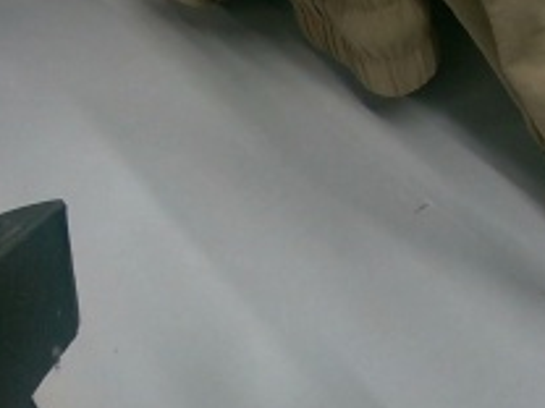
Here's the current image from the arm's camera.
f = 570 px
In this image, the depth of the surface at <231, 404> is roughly 148 millimetres.
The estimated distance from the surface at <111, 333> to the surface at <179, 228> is 37 millimetres.
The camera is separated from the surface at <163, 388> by 152 millimetres.
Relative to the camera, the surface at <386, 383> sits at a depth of 148 millimetres.
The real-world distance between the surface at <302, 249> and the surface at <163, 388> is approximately 55 millimetres.
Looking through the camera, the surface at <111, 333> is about 162 millimetres away.
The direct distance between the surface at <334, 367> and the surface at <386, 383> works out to 14 millimetres.
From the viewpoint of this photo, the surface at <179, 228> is 181 millimetres away.
